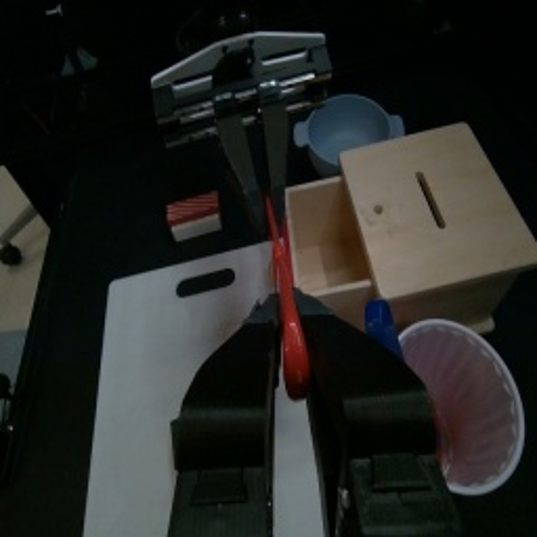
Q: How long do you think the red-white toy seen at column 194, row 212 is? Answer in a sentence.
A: The real-world length of the red-white toy seen at column 194, row 212 comes to approximately 7.5 cm.
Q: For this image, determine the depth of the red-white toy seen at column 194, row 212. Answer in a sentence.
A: The red-white toy seen at column 194, row 212 lies at roughly 48.1 cm from the camera.
